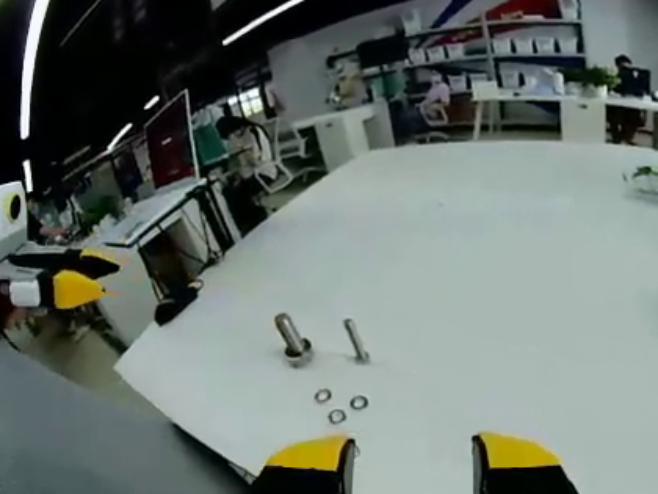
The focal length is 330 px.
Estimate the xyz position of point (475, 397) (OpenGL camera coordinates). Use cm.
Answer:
(13.4, -14.0, -26.4)

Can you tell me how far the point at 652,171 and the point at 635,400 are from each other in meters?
0.579

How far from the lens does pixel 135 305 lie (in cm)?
199.9

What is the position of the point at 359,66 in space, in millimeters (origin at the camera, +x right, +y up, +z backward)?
(289, 2434, -3986)

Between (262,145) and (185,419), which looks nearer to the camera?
(185,419)

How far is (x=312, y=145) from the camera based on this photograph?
4.093 metres

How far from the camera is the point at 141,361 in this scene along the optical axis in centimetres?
52.2

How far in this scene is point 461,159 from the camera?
927mm

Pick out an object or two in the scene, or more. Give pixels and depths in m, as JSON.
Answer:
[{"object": "upright threaded stud", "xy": [290, 339], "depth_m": 0.372}, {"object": "white table", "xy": [530, 261], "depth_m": 0.410}]

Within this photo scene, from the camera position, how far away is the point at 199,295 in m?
0.658

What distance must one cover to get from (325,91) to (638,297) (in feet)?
21.304

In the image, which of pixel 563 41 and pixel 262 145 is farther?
pixel 563 41

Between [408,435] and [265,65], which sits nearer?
[408,435]

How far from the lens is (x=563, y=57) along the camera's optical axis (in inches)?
140.56

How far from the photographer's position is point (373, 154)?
127.5 centimetres

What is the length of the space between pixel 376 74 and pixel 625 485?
15.983 feet

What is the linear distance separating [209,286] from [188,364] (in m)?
0.241

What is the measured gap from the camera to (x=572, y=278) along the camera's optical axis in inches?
13.76
